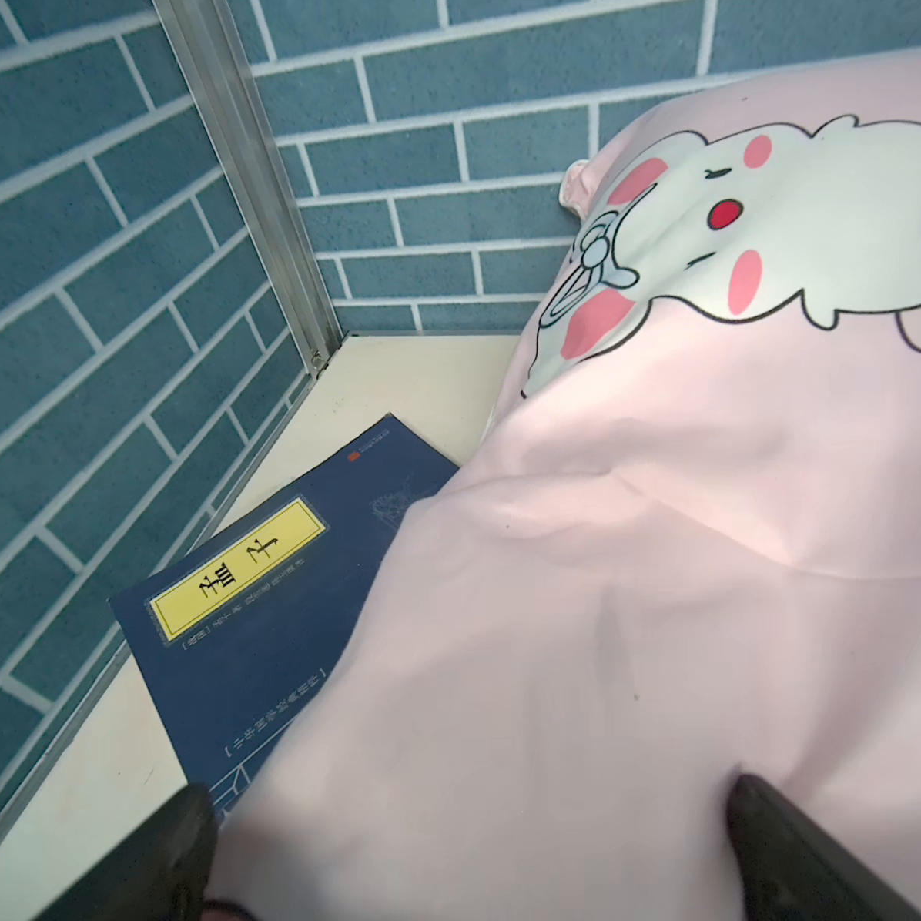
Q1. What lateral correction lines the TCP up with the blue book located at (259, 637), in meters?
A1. 0.107 to the left

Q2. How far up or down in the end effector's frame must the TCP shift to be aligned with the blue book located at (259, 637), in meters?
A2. 0.094 down

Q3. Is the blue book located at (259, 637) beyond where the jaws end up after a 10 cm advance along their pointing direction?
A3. Yes.

